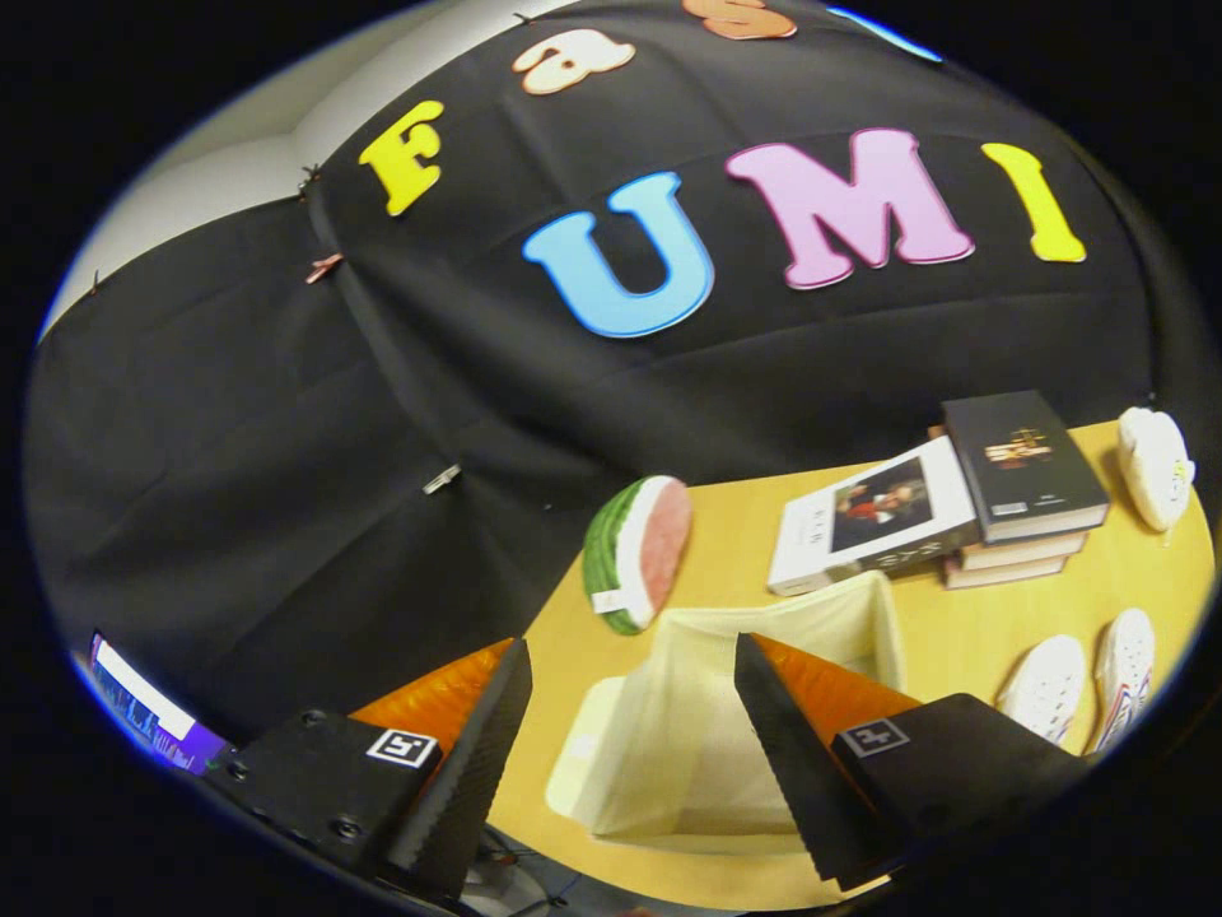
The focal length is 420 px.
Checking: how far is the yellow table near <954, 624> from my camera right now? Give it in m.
Approximately 0.337 metres

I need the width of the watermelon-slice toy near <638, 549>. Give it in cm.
Approximately 15.4 centimetres

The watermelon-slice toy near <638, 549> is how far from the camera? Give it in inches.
Approximately 23.1 inches

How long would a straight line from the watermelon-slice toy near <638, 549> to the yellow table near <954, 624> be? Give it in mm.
Approximately 438 millimetres

